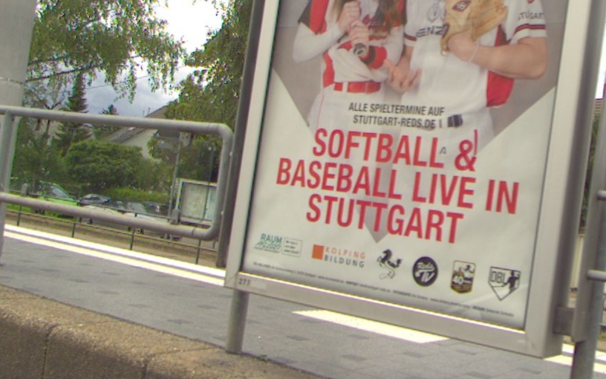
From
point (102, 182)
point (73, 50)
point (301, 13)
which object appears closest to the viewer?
point (301, 13)

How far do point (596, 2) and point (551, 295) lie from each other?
0.87 meters

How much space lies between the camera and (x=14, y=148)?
12.9ft

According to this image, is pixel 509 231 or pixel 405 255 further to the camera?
pixel 405 255

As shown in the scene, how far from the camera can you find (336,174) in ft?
8.76

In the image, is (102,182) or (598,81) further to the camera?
(102,182)

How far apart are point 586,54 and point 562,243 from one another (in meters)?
0.56

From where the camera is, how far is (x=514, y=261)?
2264 mm

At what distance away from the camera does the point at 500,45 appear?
7.65 feet

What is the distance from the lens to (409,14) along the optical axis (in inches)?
99.8

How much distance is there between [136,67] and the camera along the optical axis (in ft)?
94.5

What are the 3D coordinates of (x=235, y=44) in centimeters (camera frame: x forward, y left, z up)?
(1856, 159, 343)

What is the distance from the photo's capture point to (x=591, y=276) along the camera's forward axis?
2.11 metres

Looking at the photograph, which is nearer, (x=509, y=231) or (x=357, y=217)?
(x=509, y=231)

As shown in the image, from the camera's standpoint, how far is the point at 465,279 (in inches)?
91.0

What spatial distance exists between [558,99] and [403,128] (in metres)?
0.54

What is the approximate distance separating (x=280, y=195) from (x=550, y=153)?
106 centimetres

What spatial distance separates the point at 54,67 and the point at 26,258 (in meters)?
24.1

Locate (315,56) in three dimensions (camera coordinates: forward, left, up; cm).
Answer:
(281, -5, 48)

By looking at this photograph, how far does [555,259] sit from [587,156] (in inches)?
12.7

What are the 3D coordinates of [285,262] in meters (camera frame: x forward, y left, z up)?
(2.76, 0.06, -0.26)

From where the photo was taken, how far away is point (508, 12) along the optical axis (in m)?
2.34

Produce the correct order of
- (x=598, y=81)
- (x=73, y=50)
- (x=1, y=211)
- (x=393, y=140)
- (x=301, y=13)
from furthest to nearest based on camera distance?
(x=73, y=50)
(x=1, y=211)
(x=301, y=13)
(x=393, y=140)
(x=598, y=81)
